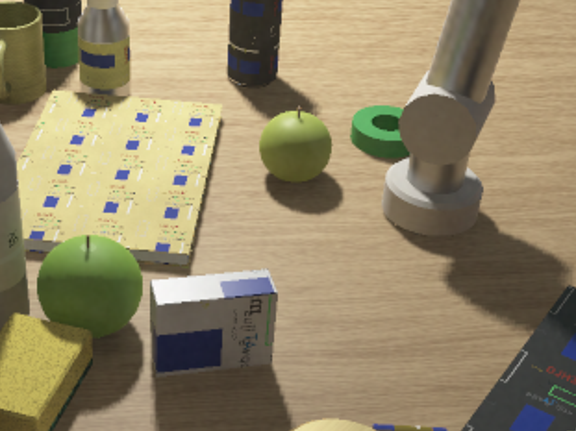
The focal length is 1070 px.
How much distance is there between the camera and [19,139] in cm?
101.4

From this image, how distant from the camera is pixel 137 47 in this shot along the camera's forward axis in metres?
1.190

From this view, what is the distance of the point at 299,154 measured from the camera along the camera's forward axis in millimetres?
948

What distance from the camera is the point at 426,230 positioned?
0.923 meters

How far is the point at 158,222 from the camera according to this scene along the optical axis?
895 mm

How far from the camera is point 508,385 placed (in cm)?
76.3

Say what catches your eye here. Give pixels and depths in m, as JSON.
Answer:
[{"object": "book", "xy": [117, 172], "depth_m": 0.953}, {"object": "can", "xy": [256, 15], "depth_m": 1.081}, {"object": "box", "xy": [212, 322], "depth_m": 0.744}]

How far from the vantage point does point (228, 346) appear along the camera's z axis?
761 millimetres
